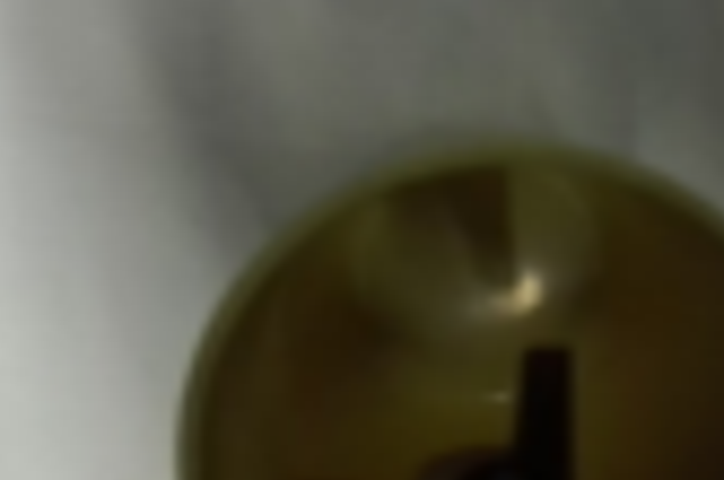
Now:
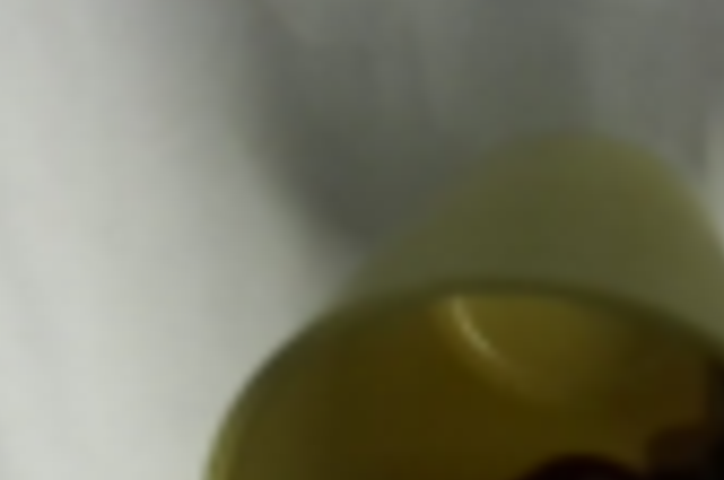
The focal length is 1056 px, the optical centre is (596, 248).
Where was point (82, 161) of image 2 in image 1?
out of view
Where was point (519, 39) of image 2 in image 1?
[224, 260]
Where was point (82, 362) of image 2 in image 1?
out of view
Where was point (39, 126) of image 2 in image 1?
out of view
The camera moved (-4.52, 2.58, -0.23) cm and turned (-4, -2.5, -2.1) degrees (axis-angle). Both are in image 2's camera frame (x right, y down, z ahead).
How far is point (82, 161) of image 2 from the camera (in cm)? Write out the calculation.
Match in image 1: out of view, so can't triangulate
Depth by eye ≈ 20.2 cm
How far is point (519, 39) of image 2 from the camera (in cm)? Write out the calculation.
Match in image 1: (224, 260)
Lens distortion: small
With the camera's turn undone = (224, 260) rotated by (4, 2.5, 2.1) degrees = (275, 174)
Disparity in x = 275 - 519 = -244 px
Pixels from centre = 275 - 596 = -321 px
Depth = (focal length * move right - pixels from centre * move ahead) / disparity = (1056 * (-4.52) - (-321) * (-0.23)) / (-244) = (-4773.12 - 73.83) / (-244) = -4846.95 / (-244) = 19.9 cm
